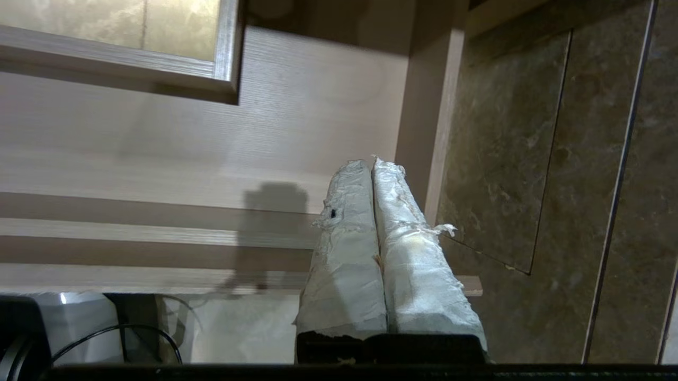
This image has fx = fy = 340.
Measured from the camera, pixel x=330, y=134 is 19in away.
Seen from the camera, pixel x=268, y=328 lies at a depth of 31in.
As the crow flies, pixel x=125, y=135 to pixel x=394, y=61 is 15in.
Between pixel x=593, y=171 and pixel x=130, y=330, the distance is 26in.
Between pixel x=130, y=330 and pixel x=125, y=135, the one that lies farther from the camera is pixel x=130, y=330.
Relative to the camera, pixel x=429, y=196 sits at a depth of 16in.
